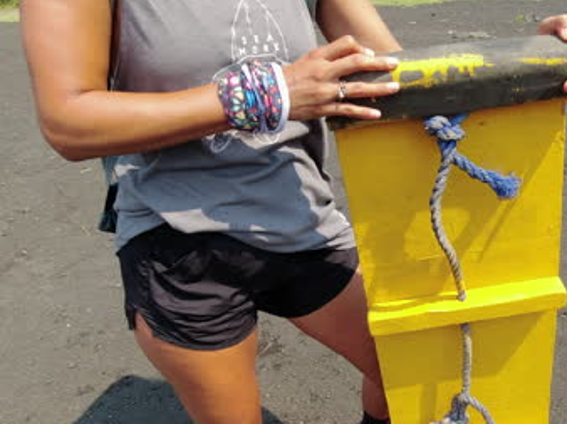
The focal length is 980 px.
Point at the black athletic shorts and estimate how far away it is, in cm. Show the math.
Position in the image: (222, 285)
Edges: (124, 287), (349, 280)
Span in the image = sqrt((349 - 124)**2 + (287 - 280)**2) = 225 px
Real span ~ 36.1 cm
Distance = focal length * real span / span in the image = 980 * 36.1 / 225 = 157.2 cm
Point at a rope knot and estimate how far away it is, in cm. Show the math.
Position in the image: (463, 163)
Edges: (426, 119), (514, 196)
Span in the image = sqrt((514 - 426)**2 + (196 - 119)**2) = 117 px
Real span ~ 15.8 cm
Distance = focal length * real span / span in the image = 980 * 15.8 / 117 = 132.3 cm
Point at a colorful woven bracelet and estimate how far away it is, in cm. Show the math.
Position in the image: (254, 96)
Edges: (232, 66), (279, 129)
Span in the image = sqrt((279 - 232)**2 + (129 - 66)**2) = 79 px
Real span ~ 10.6 cm
Distance = focal length * real span / span in the image = 980 * 10.6 / 79 = 131.5 cm
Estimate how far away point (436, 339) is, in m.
1.538
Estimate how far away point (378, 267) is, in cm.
146.3
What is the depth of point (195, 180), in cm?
150.9
